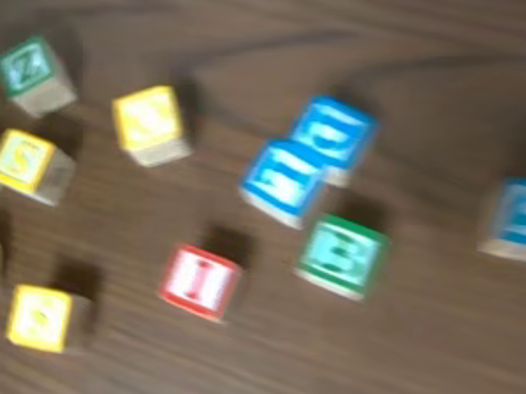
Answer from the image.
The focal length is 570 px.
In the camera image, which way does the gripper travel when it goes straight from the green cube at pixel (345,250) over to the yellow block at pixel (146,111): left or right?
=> left
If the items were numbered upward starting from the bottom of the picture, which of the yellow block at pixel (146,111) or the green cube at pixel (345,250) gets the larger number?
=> the yellow block
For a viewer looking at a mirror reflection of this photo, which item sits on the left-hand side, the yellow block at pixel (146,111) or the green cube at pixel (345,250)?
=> the green cube
